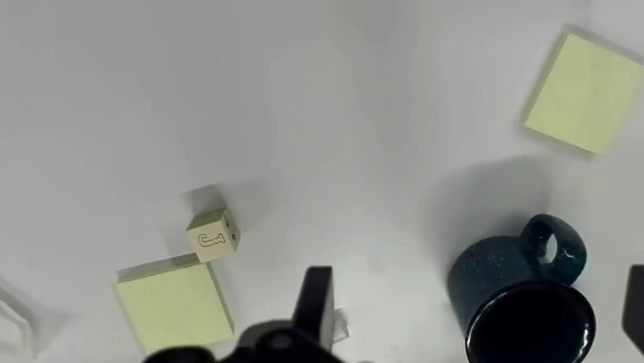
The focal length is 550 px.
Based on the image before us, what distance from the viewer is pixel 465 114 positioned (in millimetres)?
433

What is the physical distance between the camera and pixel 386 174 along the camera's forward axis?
450 mm

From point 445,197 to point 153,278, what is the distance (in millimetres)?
255

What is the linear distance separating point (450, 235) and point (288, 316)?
0.164 metres

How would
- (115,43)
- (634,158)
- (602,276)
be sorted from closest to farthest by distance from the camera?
(115,43) → (634,158) → (602,276)

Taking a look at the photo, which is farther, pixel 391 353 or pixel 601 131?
pixel 391 353

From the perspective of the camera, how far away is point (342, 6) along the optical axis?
0.406 meters

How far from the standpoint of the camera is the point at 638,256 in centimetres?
47.9

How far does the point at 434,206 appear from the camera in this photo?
0.460 meters

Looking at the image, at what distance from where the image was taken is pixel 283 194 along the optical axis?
0.456 m

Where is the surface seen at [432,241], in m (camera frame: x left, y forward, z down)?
(-0.098, 0.471, 0.053)

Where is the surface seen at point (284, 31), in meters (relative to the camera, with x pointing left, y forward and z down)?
(0.026, 0.412, -0.109)

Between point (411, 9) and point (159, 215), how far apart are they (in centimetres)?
25.8

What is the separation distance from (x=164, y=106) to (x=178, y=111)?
10mm

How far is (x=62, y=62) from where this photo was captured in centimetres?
42.1

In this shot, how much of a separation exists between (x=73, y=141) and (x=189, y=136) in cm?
8.6

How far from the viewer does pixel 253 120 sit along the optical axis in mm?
435

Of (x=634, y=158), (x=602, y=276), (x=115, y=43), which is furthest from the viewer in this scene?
(x=602, y=276)

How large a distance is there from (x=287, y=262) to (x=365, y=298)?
0.259 ft

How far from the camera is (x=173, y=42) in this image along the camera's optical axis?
0.416 metres

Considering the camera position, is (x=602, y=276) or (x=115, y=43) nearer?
(x=115, y=43)

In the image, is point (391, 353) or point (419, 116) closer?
point (419, 116)

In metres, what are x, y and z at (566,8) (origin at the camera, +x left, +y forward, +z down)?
(-0.186, 0.406, -0.131)
